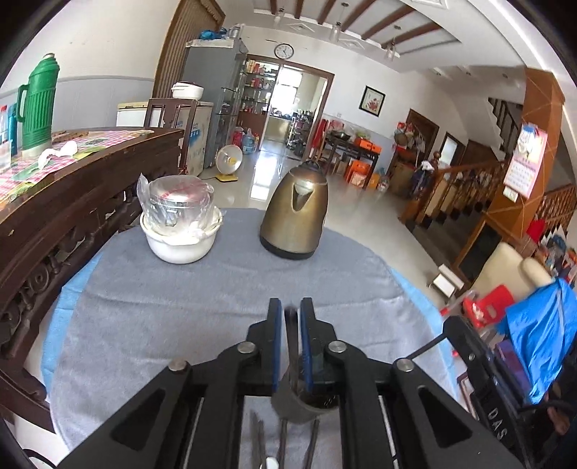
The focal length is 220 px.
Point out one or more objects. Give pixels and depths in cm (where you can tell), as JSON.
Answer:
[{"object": "bronze kettle", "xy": [294, 213], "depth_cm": 48.5}, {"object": "white bowl", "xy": [180, 242], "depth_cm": 36.9}, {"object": "grey utensil cup", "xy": [303, 408], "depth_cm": 19.2}, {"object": "green thermos", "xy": [36, 105]}, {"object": "dark wooden sideboard", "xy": [72, 202]}, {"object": "grey-clothed round table", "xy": [180, 307], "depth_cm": 34.6}]

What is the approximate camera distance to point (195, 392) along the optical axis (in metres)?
0.06

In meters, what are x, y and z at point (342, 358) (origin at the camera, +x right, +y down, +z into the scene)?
(0.021, 0.043, 0.077)

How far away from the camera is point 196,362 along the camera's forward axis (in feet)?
0.91

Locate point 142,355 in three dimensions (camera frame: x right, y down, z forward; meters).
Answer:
(-0.218, 0.161, 0.249)

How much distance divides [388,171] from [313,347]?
16.901 feet

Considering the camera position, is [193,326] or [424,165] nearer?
[193,326]

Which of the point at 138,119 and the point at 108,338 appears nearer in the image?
the point at 108,338

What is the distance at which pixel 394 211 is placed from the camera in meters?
3.33

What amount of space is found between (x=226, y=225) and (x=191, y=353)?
382 millimetres

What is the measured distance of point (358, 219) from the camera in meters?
2.55

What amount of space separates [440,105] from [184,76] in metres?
5.08

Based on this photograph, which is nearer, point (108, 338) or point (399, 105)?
point (108, 338)

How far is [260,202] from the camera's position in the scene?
7.145 ft

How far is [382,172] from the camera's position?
4400 millimetres

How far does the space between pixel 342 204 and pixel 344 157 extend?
176.6cm

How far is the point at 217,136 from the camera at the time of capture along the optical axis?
2458 millimetres

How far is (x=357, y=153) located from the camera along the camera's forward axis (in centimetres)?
383.2
